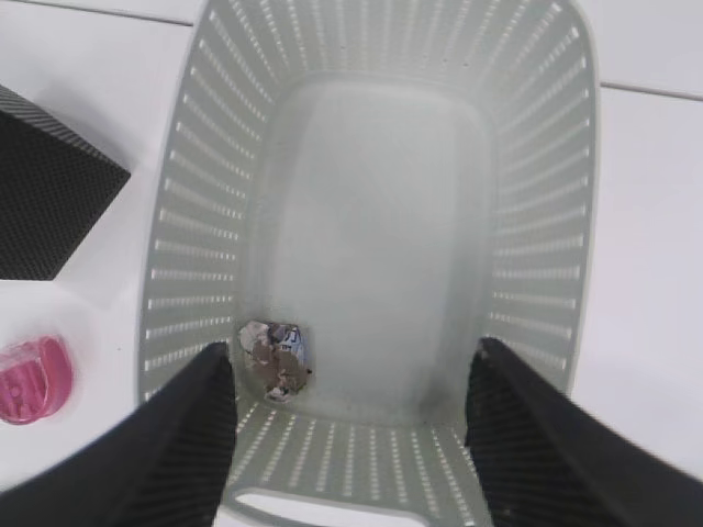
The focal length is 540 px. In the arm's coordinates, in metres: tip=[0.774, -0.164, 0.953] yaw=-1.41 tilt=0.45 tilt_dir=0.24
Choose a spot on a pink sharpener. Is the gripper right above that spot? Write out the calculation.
Pink sharpener: at (35, 368)
Spot straight below the gripper: (353, 296)
Error right in the picture ≈ -0.158 m
Error up in the picture ≈ -0.033 m
Picture right, in the arm's axes = (cos(yaw), sin(yaw)) = (cos(-1.41), sin(-1.41)) = (0.160, -0.987)
Picture up, in the arm's axes = (-sin(yaw), cos(yaw)) = (0.987, 0.160)
Move = error right · picture right + error up · picture up = -0.158 · (0.160, -0.987) + (-0.033) · (0.987, 0.160) = (-0.058, 0.151) m
Goal = tip + move = (0.774, -0.164) + (-0.058, 0.151) = (0.716, -0.013) m
Length of the move = √((-0.058)² + 0.151²) = 0.162 m
Lined up (within 0.02 m)? 0.162 ≥ 0.02, so no
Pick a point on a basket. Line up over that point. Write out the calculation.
Basket: at (377, 183)
Spot straight below the gripper: (353, 296)
Error right in the picture ≈ 0.013 m
Error up in the picture ≈ 0.060 m
Picture right, in the arm's axes = (cos(yaw), sin(yaw)) = (cos(-1.41), sin(-1.41)) = (0.160, -0.987)
Picture up, in the arm's axes = (-sin(yaw), cos(yaw)) = (0.987, 0.160)
Move = error right · picture right + error up · picture up = 0.013 · (0.160, -0.987) + 0.060 · (0.987, 0.160) = (0.061, -0.003) m
Goal = tip + move = (0.774, -0.164) + (0.061, -0.003) = (0.835, -0.167) m
Length of the move = √(0.061² + (-0.003)²) = 0.061 m
Lined up to begin with (within 0.02 m)? 0.061 ≥ 0.02, so no
